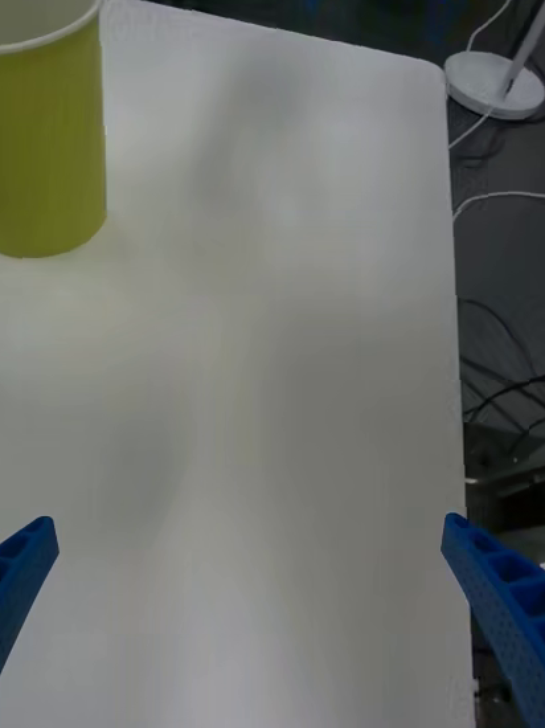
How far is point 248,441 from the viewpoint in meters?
0.481

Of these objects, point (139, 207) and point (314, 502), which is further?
point (139, 207)

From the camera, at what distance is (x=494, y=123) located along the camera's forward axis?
2.237m

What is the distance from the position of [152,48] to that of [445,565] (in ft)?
2.788

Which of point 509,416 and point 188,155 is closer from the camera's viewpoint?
point 188,155

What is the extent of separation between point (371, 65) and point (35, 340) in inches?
28.94

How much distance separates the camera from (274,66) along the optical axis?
0.853 m

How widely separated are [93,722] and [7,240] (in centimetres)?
45.4

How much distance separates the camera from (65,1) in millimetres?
491

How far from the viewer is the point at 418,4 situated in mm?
2812

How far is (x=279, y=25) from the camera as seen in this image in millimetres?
2538

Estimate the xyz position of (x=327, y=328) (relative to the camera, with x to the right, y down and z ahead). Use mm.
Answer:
(59, -38, 569)

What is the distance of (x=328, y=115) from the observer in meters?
0.796

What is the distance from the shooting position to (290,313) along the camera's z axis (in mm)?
575

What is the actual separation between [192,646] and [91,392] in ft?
0.790

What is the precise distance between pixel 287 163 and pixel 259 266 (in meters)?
0.201

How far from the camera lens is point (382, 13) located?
271.6 centimetres

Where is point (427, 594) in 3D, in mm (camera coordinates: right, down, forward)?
(129, 192, 427)

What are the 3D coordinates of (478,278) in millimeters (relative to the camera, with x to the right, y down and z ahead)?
(669, -277, 1724)

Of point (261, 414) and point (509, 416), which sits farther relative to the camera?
point (509, 416)

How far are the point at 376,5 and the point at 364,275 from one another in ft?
9.160

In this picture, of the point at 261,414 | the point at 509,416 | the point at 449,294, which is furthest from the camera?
the point at 509,416

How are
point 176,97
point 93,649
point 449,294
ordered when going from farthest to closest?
point 176,97, point 449,294, point 93,649
